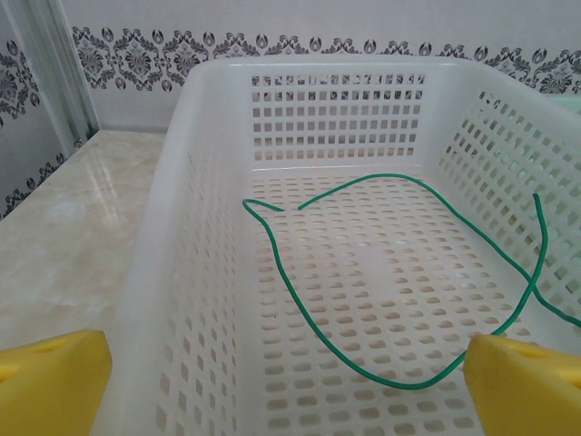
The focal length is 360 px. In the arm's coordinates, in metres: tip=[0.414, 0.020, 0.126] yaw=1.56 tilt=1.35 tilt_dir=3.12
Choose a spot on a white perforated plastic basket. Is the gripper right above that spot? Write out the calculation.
White perforated plastic basket: pixel (163, 272)
Where the gripper would land: below the image
Offset right in the image ≈ -0.046 m
Offset up in the image ≈ 0.041 m
Image right, in the arm's axes = (cos(yaw), sin(yaw)) = (cos(1.56), sin(1.56)) = (0.011, 1.000)
Image up, in the arm's axes = (-sin(yaw), cos(yaw)) = (-1.000, 0.011)
Move = offset right * image right + offset up * image up = -0.046 * (0.011, 1.000) + 0.041 * (-1.000, 0.011) = (-0.042, -0.046) m
Goal = tip + move = (0.414, 0.020) + (-0.042, -0.046) = (0.372, -0.026) m
Distance to move = sqrt((-0.042)^2 + (-0.046)^2) = 0.062 m
Lined up (within 0.02 m)? 0.062 >= 0.02, so no
